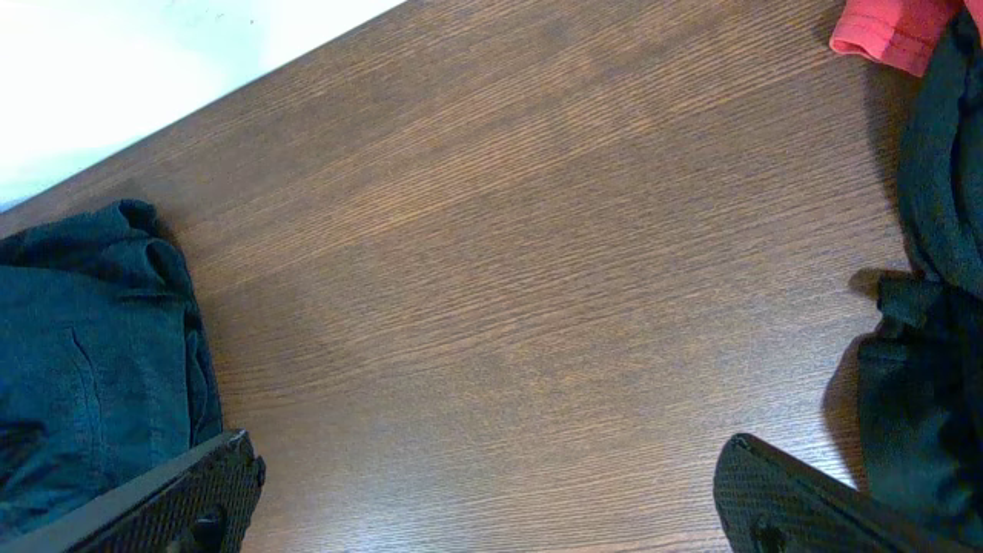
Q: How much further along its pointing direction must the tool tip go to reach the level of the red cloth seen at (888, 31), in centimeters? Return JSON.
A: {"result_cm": 22.7}
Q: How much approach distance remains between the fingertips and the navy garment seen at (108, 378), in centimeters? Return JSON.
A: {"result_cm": 22.5}
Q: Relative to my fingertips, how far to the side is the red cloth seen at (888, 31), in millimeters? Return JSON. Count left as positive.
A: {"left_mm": -215}
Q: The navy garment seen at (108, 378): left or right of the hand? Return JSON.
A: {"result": "left"}
